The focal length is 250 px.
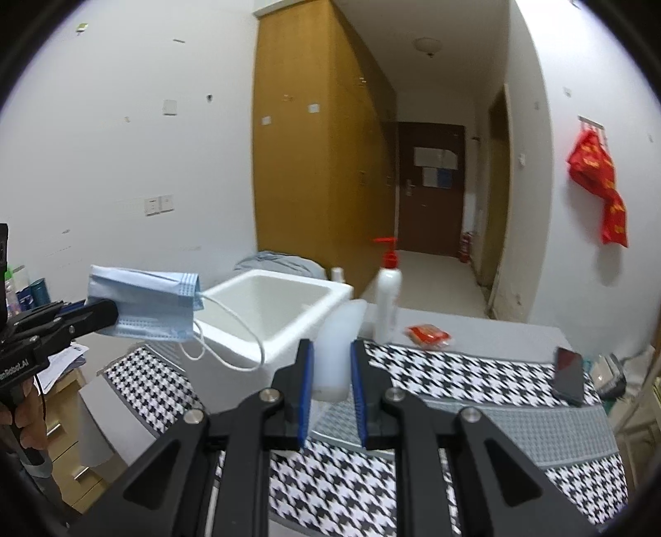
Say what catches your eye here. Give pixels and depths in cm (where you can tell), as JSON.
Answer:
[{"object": "phone", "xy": [569, 376]}, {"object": "pump bottle", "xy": [388, 289], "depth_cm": 42.7}]

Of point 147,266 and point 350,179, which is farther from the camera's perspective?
point 350,179

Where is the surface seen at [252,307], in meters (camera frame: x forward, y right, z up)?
(0.383, -0.123, -0.040)

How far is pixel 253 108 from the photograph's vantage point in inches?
55.77

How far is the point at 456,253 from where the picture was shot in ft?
11.733

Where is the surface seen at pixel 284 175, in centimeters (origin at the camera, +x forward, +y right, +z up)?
(152.2, -30.4, 68.4)

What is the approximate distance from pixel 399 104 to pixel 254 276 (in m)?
4.000

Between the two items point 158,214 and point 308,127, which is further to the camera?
point 308,127

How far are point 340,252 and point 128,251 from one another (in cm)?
133.0

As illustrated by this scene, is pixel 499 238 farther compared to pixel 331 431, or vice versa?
pixel 499 238

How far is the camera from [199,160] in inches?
46.17

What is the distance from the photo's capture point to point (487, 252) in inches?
94.64

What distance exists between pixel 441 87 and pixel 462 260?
8.624ft

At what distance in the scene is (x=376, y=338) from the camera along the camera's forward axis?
0.466 m

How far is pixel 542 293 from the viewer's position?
1026 mm

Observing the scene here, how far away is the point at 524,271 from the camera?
125.7cm

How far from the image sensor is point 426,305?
87.22 inches

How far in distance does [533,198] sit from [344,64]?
61.58 inches
